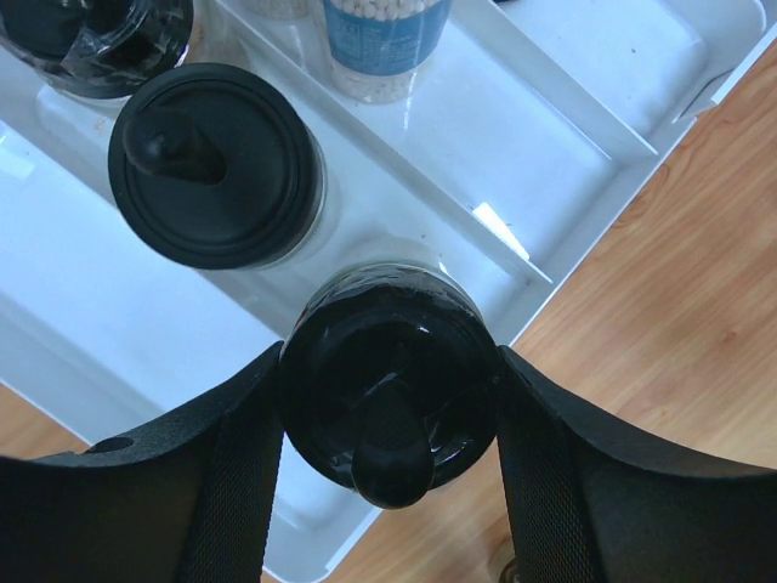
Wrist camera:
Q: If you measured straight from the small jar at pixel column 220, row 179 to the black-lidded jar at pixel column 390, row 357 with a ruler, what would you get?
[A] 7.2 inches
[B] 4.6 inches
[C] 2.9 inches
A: [C]
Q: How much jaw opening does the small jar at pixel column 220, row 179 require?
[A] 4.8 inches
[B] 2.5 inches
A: [B]
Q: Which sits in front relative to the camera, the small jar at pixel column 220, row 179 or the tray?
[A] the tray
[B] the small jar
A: [B]
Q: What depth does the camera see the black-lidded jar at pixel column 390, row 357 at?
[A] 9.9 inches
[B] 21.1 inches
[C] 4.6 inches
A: [C]
